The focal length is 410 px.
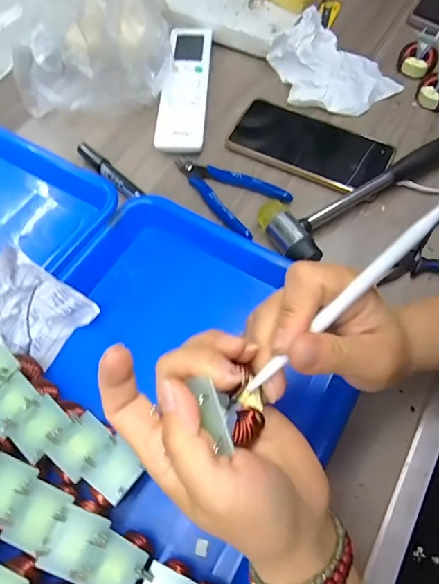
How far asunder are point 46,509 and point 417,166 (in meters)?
0.423

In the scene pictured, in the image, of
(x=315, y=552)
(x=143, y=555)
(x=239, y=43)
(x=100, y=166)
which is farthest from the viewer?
(x=239, y=43)

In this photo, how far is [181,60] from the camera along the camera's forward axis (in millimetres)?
477

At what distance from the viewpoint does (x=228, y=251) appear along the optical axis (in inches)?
14.33

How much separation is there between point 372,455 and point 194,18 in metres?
0.518

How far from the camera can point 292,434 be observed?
21.0 centimetres

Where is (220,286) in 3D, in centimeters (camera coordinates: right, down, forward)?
(0.1, -0.5, 37.8)

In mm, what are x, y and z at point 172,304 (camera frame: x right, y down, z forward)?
(-43, 12, 378)

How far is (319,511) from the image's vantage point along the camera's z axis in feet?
0.615

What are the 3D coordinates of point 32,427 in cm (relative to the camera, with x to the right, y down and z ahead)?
(-12.3, 9.0, 27.3)

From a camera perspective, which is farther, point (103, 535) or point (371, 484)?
point (371, 484)

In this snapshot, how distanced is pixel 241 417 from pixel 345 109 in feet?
1.308

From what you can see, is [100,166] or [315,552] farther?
[100,166]

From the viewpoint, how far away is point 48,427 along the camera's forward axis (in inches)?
10.73

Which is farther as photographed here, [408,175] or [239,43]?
[239,43]

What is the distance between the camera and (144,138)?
0.445m

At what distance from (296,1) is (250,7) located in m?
0.056

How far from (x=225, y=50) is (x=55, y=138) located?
0.229 meters

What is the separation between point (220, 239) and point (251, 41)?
28.4cm

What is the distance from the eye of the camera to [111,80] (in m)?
0.407

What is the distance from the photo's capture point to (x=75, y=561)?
0.766 ft

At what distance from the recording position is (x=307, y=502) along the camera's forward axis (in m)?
0.186

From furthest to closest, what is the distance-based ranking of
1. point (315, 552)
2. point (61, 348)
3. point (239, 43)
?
1. point (239, 43)
2. point (61, 348)
3. point (315, 552)
